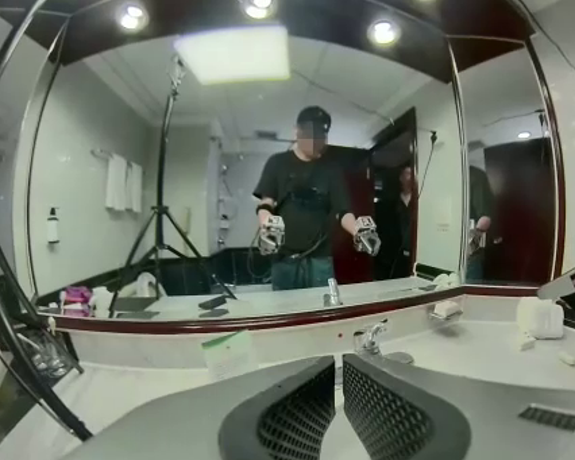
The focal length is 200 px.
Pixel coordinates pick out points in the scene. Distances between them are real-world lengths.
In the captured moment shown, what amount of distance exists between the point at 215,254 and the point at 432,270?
74.94 inches

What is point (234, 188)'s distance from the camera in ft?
7.650

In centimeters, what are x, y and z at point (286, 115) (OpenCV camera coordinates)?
(-3.9, -103.7, 177.1)

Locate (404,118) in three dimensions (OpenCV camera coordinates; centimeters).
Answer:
(79.0, -83.9, 122.8)

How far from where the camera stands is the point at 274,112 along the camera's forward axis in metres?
1.745

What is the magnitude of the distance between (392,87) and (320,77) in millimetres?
515

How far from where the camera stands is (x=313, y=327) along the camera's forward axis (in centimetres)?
45.4

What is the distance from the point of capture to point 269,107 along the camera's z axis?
1677 millimetres

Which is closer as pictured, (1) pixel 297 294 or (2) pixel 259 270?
(1) pixel 297 294

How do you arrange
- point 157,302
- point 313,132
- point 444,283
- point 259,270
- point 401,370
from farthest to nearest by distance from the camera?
point 259,270, point 313,132, point 157,302, point 444,283, point 401,370

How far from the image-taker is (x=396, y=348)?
1.441ft

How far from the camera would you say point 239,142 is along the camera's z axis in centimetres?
200.8

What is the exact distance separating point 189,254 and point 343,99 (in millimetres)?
1804

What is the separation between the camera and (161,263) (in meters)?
1.709

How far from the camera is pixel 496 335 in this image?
363mm

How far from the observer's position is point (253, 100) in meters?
1.594

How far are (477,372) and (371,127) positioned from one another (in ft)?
6.448

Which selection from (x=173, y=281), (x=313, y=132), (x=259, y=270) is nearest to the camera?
(x=313, y=132)

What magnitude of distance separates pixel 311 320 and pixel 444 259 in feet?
2.998

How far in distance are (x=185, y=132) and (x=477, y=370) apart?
232.6 cm

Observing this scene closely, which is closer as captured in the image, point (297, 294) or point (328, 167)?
point (297, 294)

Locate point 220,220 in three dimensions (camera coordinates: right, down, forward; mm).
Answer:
(-740, -110, 2299)

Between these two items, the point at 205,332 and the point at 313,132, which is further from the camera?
the point at 313,132
